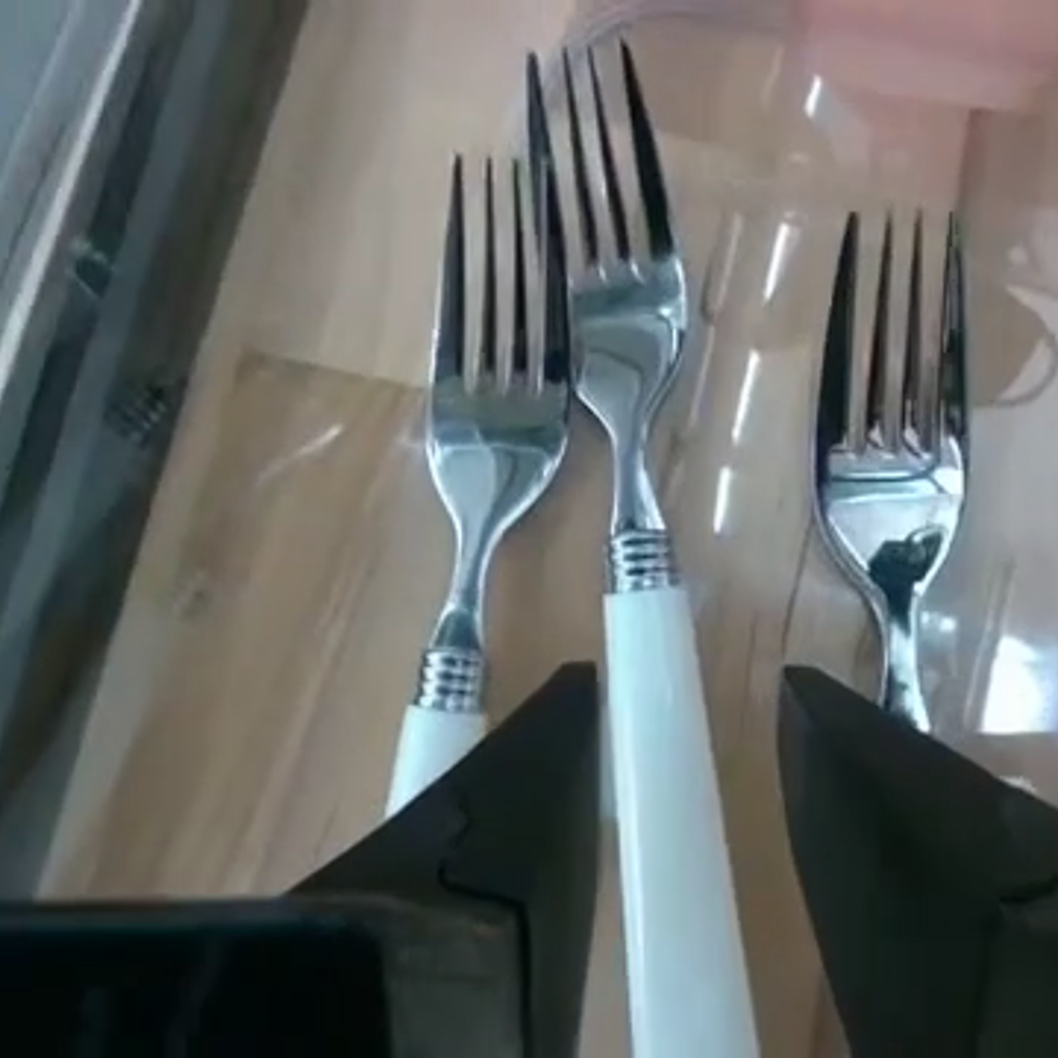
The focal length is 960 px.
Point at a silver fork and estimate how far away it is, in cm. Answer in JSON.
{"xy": [886, 465], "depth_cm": 15.4}
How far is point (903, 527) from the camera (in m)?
0.15
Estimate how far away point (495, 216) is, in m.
0.17
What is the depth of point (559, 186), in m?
0.17
